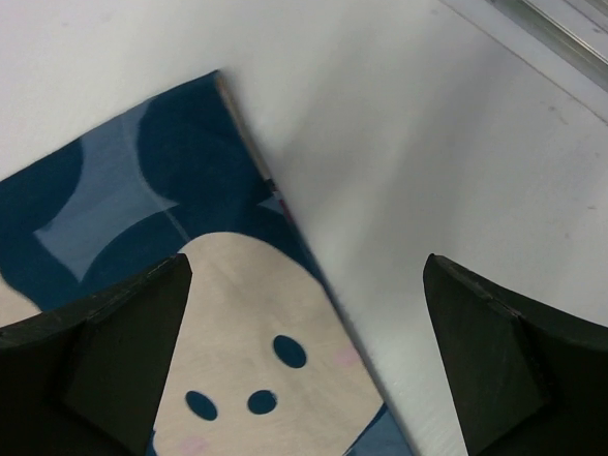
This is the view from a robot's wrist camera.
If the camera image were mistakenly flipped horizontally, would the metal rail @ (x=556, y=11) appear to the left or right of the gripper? Left.
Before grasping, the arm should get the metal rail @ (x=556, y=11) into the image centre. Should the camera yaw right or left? Right.
